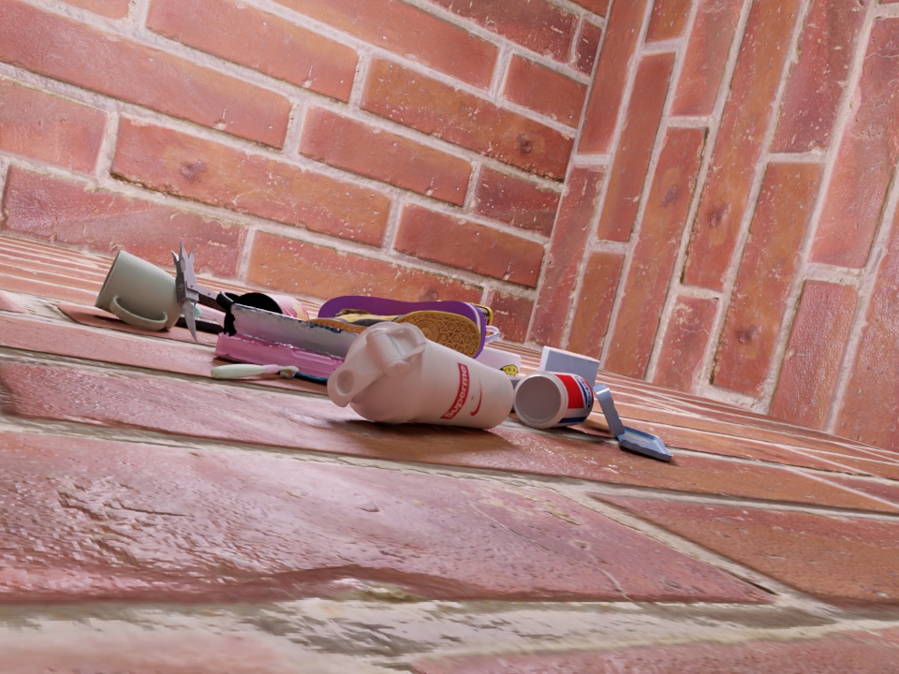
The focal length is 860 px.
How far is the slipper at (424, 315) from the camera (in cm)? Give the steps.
Edge pixels: (326, 301), (487, 340)
Actual size across the line of sight ≈ 23.3 cm
Size in pixels = √((487 − 326)² + (340 − 301)²) = 166 px
Distance from the camera = focal length × actual size ÷ size in pixels = 860 × 23.3 ÷ 166 = 120.7 cm
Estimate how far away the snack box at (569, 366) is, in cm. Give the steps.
Edge pixels: (541, 359), (597, 375)
Actual size across the line of sight ≈ 8.8 cm
Size in pixels = √((597 − 541)² + (375 − 359)²) = 58 px
Distance from the camera = focal length × actual size ÷ size in pixels = 860 × 8.8 ÷ 58 = 130.5 cm
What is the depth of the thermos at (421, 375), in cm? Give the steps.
Edge pixels: (351, 345), (505, 419)
Actual size across the line of sight ≈ 17.0 cm
Size in pixels = √((505 − 351)² + (419 − 345)²) = 171 px
Distance from the camera = focal length × actual size ÷ size in pixels = 860 × 17.0 ÷ 171 = 85.5 cm
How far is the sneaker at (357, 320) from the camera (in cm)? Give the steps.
Edge pixels: (309, 319), (477, 353)
Actual size across the line of sight ≈ 22.4 cm
Size in pixels = √((477 − 309)² + (353 − 319)²) = 171 px
Distance from the camera = focal length × actual size ÷ size in pixels = 860 × 22.4 ÷ 171 = 112.7 cm
